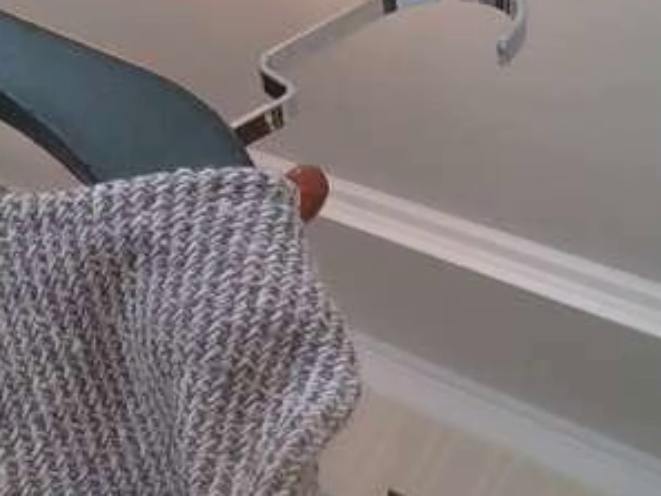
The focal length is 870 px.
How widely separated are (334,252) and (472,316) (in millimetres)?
600

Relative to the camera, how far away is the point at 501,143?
2.749 meters

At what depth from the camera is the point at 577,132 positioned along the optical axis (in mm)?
2557

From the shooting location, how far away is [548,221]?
2935mm

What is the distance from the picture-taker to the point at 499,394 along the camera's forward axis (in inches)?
152.54

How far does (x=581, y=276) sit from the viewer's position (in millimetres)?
3020

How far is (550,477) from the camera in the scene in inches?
144.64

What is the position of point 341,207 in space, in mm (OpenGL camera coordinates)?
(34, 143, -3336)

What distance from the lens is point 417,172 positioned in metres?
3.104

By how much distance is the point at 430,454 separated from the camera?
3.821m

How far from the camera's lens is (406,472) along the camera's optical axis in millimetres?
3790

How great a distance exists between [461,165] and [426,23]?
58.1 cm

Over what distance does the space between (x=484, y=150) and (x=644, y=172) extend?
19.01 inches

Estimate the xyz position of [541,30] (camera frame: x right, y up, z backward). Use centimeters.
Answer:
(51.0, 52.7, -231.3)

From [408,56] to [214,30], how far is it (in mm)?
743

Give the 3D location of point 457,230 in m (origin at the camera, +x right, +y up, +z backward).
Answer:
(0.439, 0.055, -3.201)

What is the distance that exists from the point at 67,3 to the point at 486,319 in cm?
199.6
